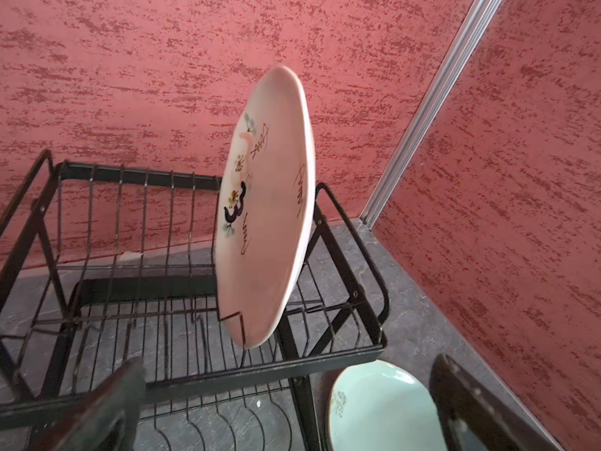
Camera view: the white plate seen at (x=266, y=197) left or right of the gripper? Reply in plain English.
To grasp the white plate seen at (x=266, y=197), the jaws have to slide left.
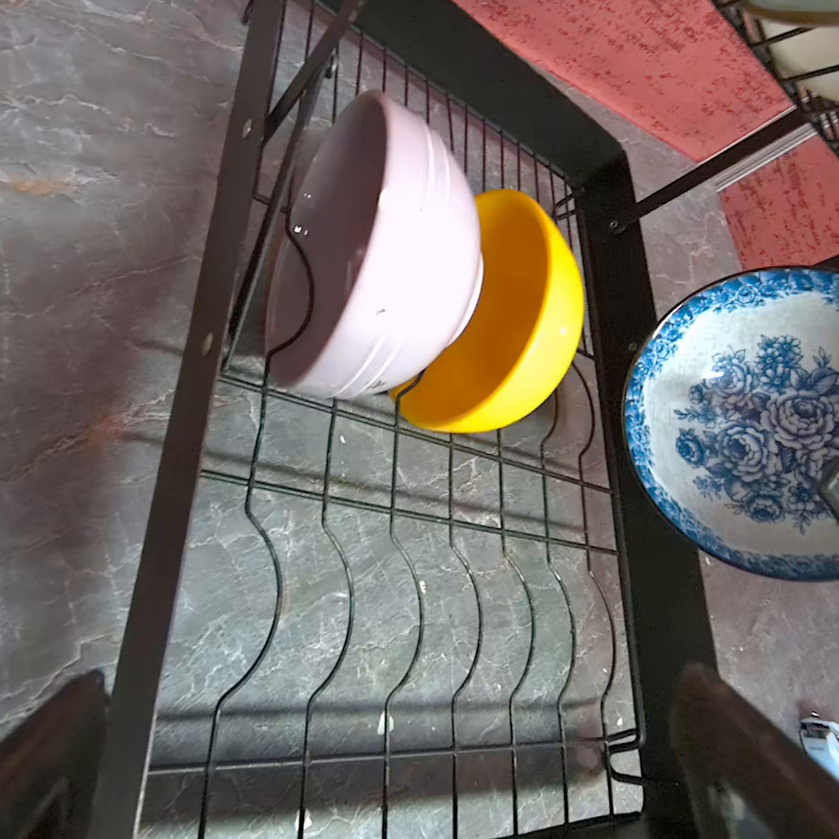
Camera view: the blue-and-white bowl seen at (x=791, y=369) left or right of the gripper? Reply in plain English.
To grasp the blue-and-white bowl seen at (x=791, y=369), the jaws have to slide right.
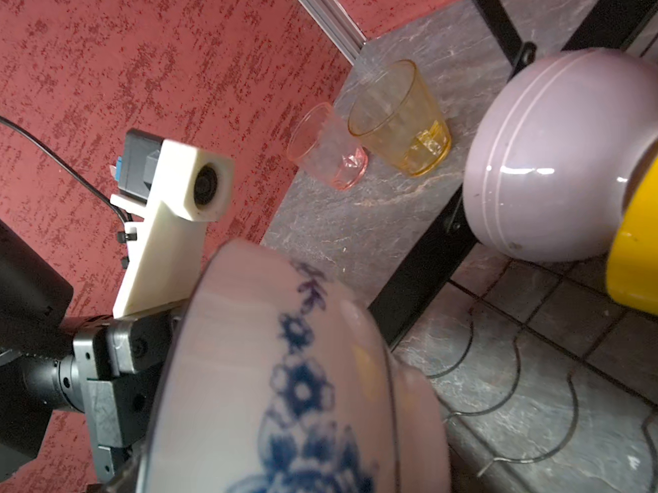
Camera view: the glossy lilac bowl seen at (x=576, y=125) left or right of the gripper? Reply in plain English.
To grasp the glossy lilac bowl seen at (x=576, y=125), the jaws have to slide right.
